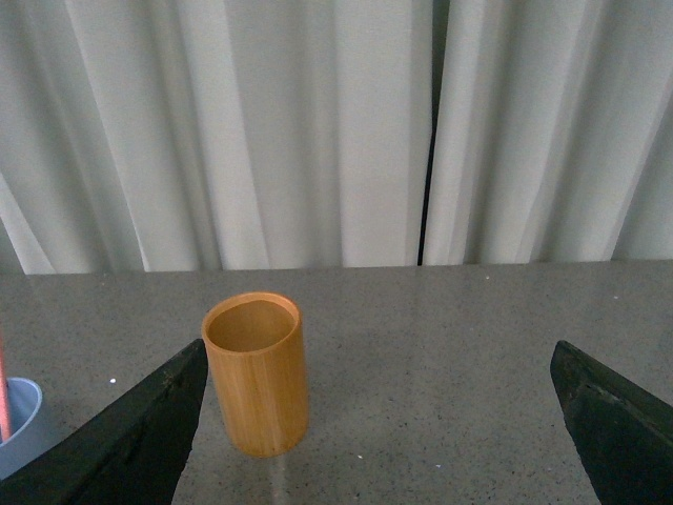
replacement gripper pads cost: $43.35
Distance of the surface at (x=36, y=46) from the lens in cm?
=> 53.0
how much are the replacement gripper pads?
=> The replacement gripper pads cost $43.35.
Give the depth of the holder @ (x=256, y=374) relative to the camera. Answer in cm.
=> 31.7
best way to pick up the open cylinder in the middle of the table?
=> Open the jaws wide, come in level and close gently around its sides, or pinch the rim if it's too wide.
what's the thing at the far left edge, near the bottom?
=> a cup with a stick in it
Camera distance of the surface at (x=472, y=487) in cm?
=> 34.8
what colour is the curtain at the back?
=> It's a light grey.
